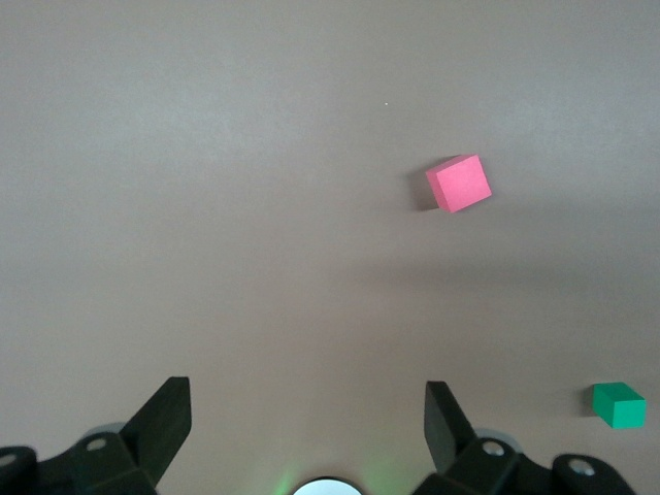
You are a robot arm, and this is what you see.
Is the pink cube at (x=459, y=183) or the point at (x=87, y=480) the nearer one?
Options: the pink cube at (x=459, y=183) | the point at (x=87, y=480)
the point at (x=87, y=480)
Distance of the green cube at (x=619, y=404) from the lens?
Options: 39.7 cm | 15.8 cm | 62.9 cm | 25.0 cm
62.9 cm
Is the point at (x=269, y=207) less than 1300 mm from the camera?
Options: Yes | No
Yes
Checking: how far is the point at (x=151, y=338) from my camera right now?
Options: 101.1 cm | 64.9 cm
64.9 cm
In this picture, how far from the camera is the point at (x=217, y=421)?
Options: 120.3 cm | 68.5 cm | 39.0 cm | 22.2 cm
68.5 cm
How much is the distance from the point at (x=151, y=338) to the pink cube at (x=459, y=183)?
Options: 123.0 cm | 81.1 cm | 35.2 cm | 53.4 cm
53.4 cm
